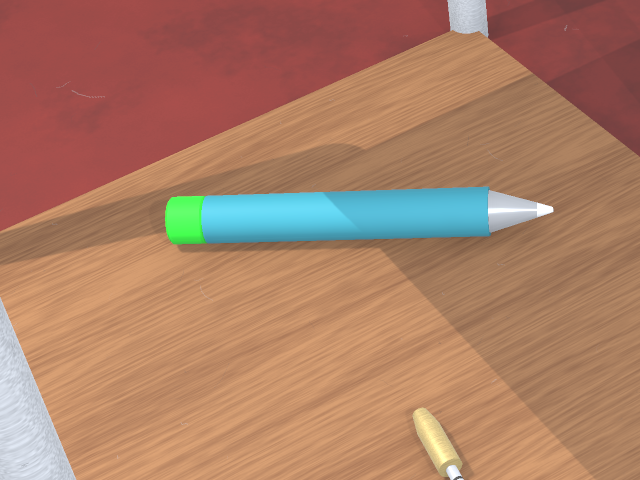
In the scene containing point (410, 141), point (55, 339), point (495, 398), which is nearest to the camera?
point (495, 398)

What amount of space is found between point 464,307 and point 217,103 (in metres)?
0.17

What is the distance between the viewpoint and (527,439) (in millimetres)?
442

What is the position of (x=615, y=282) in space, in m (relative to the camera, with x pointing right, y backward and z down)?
(0.101, -0.487, 0.015)

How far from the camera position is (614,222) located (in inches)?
20.06

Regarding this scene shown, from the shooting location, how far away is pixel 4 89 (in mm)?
645

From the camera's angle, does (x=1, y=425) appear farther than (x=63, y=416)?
No

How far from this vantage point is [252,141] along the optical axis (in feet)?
1.89

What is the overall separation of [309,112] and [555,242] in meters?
0.13

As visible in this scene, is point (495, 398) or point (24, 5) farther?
point (24, 5)

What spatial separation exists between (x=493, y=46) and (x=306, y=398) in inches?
8.03

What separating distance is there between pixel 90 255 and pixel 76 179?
0.06 meters

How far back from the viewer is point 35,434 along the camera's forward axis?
0.28m

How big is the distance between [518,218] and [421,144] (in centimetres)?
6.9

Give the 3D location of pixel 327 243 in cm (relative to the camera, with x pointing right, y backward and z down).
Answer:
(0.3, -52.4, 0.1)

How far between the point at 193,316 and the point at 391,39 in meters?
0.19

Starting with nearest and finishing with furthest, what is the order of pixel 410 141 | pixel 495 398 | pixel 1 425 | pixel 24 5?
pixel 1 425
pixel 495 398
pixel 410 141
pixel 24 5

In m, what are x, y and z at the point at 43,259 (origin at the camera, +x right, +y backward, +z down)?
(-0.105, -0.541, 0.007)

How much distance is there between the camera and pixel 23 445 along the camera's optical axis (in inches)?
11.12

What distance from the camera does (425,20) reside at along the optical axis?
0.64m

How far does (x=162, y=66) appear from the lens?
64.0 cm

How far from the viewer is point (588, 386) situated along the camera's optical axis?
1.492 ft

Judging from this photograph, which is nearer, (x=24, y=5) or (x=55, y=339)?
(x=55, y=339)
